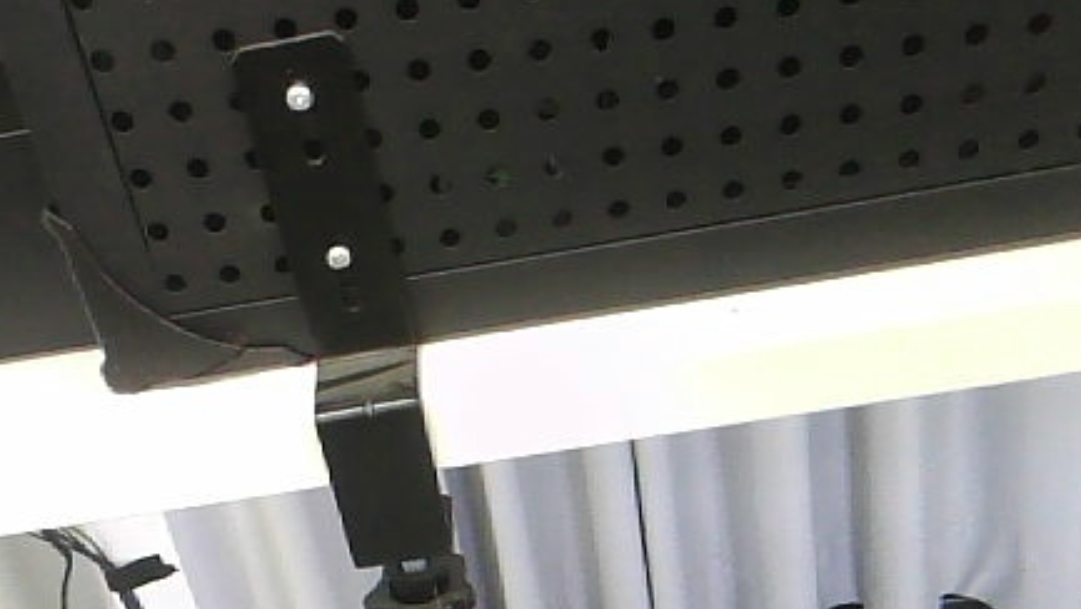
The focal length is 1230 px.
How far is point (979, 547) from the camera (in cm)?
131.8
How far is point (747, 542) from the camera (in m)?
1.294
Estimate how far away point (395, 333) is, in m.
0.360
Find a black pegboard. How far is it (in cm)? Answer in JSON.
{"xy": [607, 46], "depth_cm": 31.9}
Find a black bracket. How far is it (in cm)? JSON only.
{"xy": [295, 83], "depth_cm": 32.0}
